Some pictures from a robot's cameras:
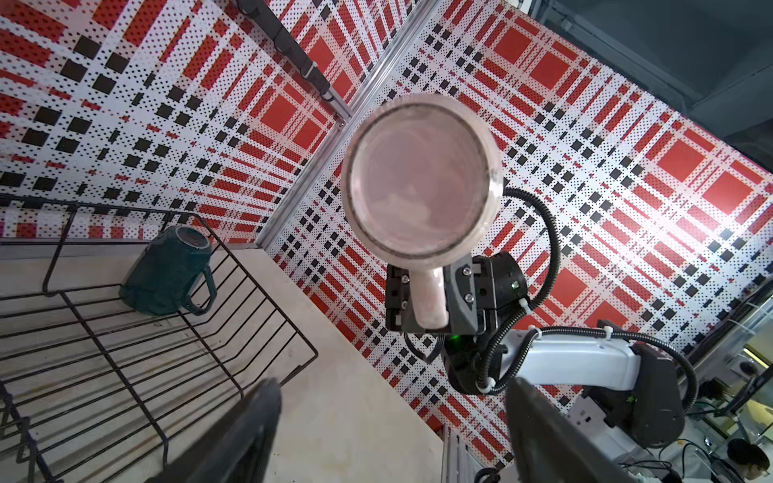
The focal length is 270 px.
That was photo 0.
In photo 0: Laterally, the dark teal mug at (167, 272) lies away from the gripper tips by 0.315 metres to the left.
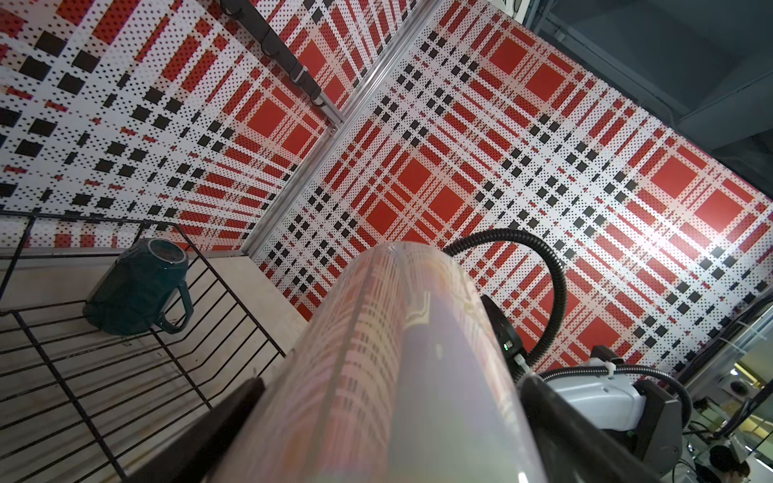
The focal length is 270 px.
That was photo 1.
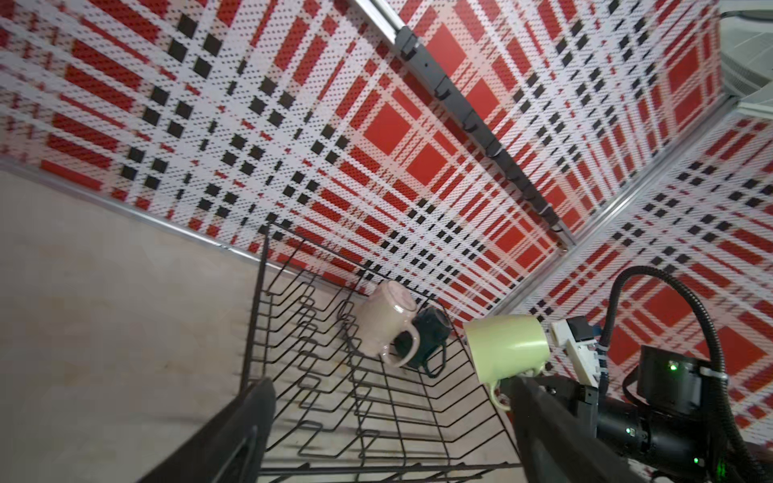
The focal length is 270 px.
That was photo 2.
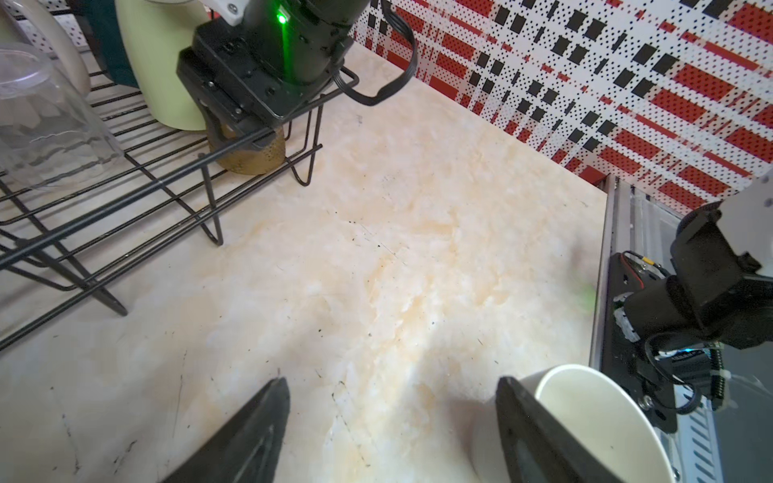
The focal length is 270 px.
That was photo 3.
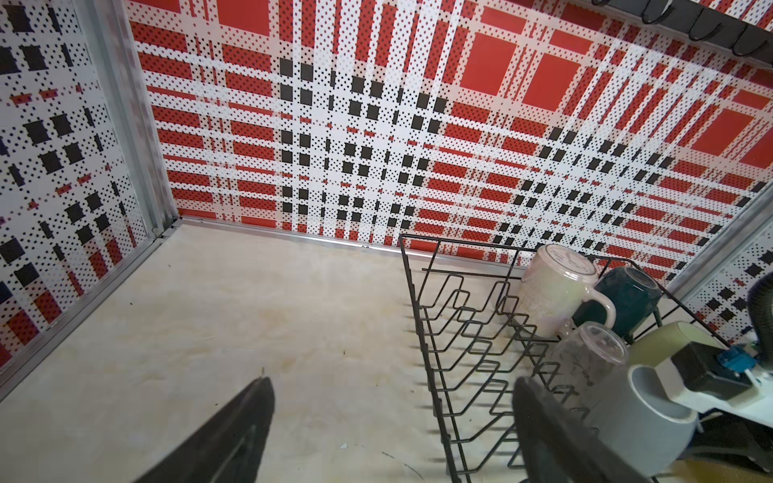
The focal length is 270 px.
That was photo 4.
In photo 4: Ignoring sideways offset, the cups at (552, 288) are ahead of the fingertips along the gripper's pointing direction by 0.258 metres.
